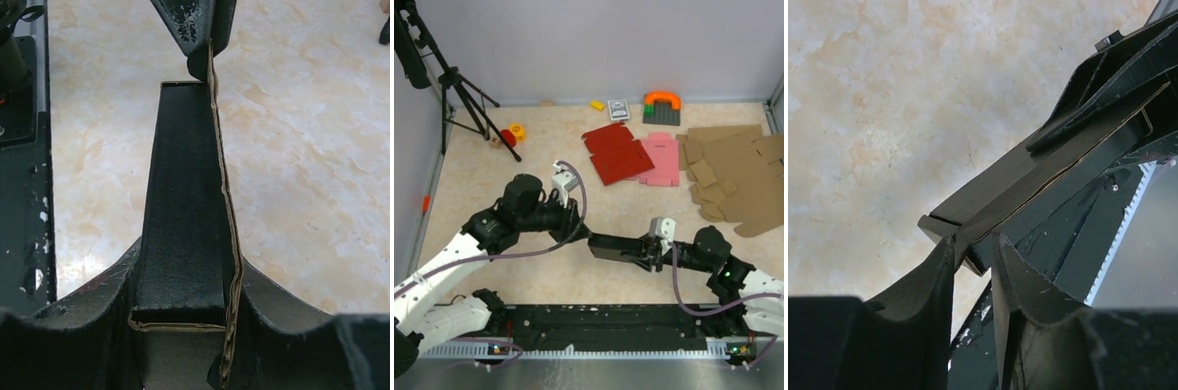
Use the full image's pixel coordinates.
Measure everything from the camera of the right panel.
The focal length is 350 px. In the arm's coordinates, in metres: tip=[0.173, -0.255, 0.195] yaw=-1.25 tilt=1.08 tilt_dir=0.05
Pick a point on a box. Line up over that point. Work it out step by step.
Box: pixel (1031, 176)
Spot straight below the gripper: (880, 243)
Error right in the picture ≈ 0.040 m
Error up in the picture ≈ 0.034 m
Picture right, in the arm's axes = (cos(yaw), sin(yaw)) = (cos(-1.25), sin(-1.25)) = (0.315, -0.949)
Picture up, in the arm's axes = (-sin(yaw), cos(yaw)) = (0.949, 0.315)
Move = error right × picture right + error up × picture up = 0.040 × (0.315, -0.949) + 0.034 × (0.949, 0.315) = (0.045, -0.027) m
Goal = tip + move = (0.173, -0.255) + (0.045, -0.027) = (0.218, -0.282) m
Length of the move = √(0.045² + (-0.027)²) = 0.052 m
Already lined up (within 0.02 m)? 0.052 ≥ 0.02, so no
